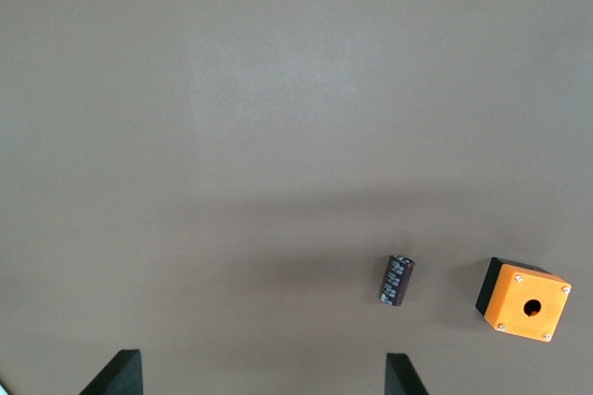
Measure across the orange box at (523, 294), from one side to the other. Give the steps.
True size ≈ 8.3 cm
Edges: (511, 334), (532, 269)
Apparent size = √((532 - 511)² + (334 - 269)²) = 68 px
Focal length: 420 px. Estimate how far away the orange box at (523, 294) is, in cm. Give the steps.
Distance = focal length × true size / apparent size = 420 × 8.3 / 68 = 51.3 cm
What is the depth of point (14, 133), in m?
0.542
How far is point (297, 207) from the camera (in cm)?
54.6
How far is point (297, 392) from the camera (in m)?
0.601
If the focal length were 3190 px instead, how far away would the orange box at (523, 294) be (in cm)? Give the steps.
Distance = focal length × true size / apparent size = 3190 × 8.3 / 68 = 389.4 cm
